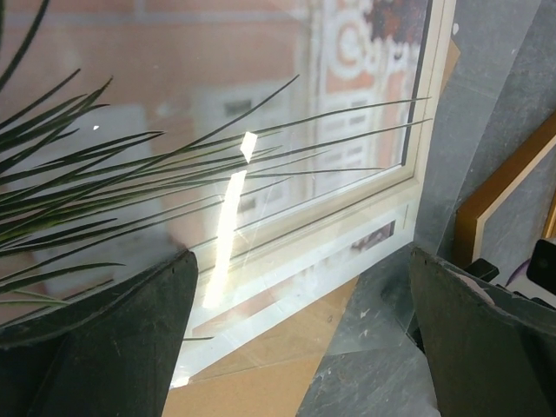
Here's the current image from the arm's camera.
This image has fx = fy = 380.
Prompt: Which one is farther, camera-wise: point <73, 207> or point <518, 365>?
Response: Point <73, 207>

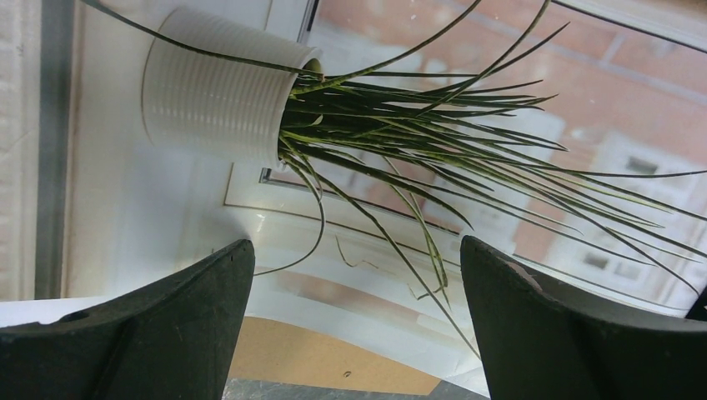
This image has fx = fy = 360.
Prompt: Which one is farther, camera-wise: point <208, 37> or point <318, 92>?
Response: Point <318, 92>

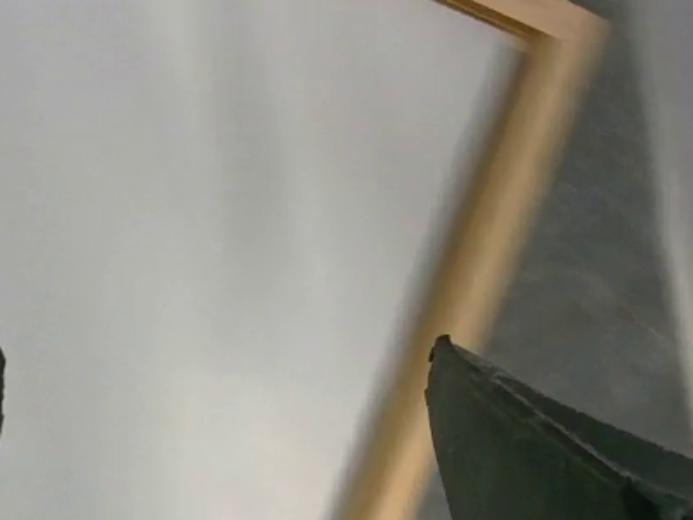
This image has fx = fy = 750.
Prompt: Which one is farther, camera-wise: point <442, 288> or point <539, 429>?
Response: Point <442, 288>

